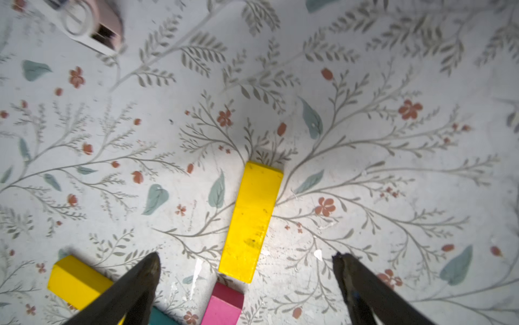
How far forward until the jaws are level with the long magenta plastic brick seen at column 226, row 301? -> 1.0 in
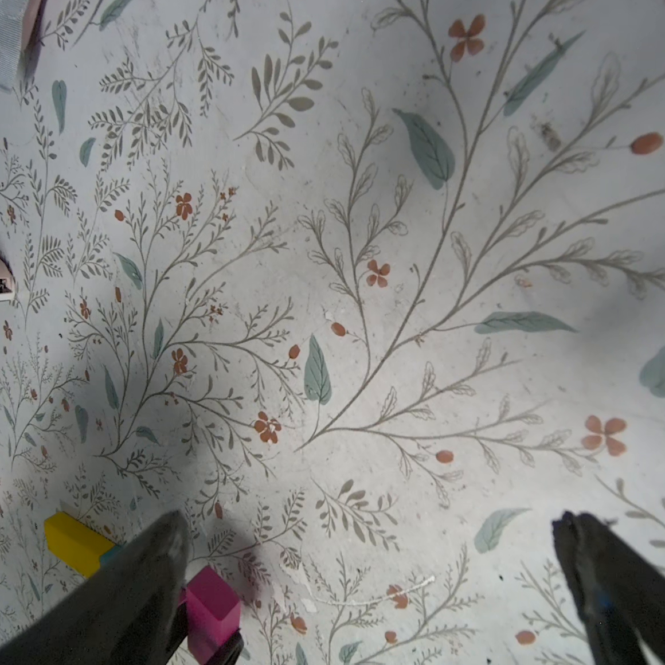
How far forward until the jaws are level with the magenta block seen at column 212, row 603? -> 2.3 in
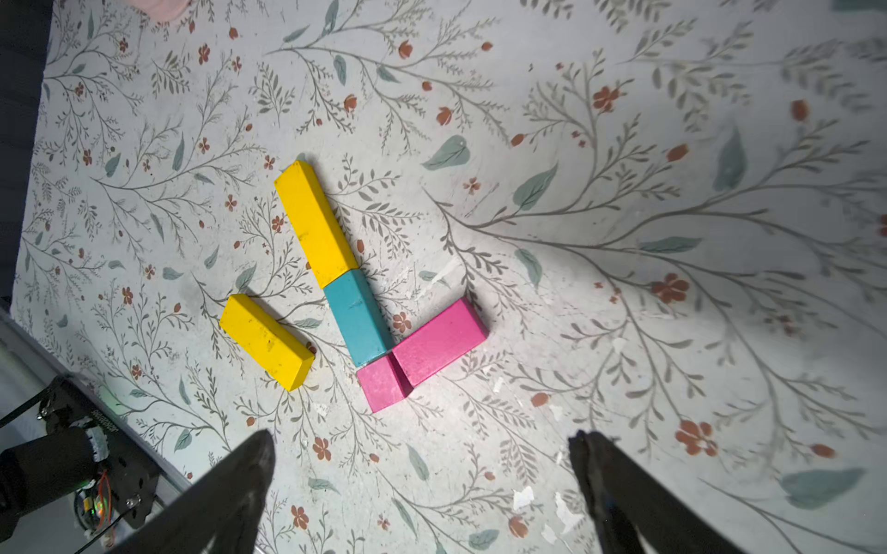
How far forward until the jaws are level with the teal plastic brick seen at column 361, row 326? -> 4.7 in
